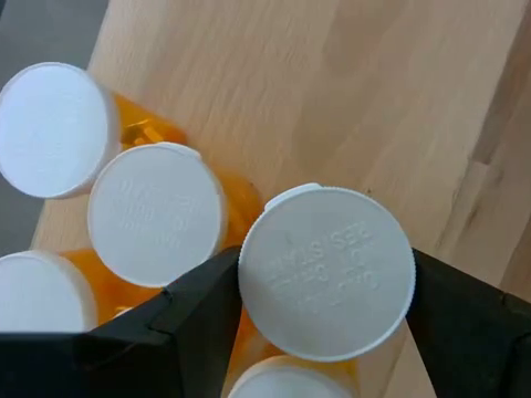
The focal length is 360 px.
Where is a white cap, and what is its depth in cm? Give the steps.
Position in the image: (53, 125)
Edges: (8, 179), (95, 82)
Apparent size = √((95 - 8)² + (179 - 82)²) = 130 px
True size ≈ 4.2 cm
Depth = focal length · true size / apparent size = 360 · 4.2 / 130 = 11.6 cm
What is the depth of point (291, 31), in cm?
17.1
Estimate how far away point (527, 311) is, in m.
0.07
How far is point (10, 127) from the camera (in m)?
0.12
